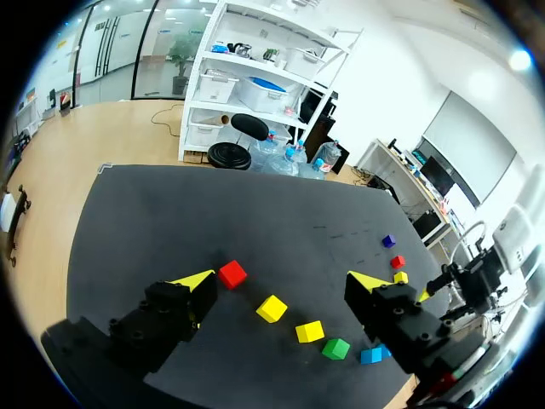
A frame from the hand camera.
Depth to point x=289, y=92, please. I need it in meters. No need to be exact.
1.69 meters

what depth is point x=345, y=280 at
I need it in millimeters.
349 millimeters

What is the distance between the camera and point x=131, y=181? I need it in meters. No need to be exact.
0.28 meters

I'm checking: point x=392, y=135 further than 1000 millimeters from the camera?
Yes

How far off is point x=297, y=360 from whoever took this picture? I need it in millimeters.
205 millimeters

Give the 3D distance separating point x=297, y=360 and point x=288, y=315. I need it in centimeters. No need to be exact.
8 centimeters

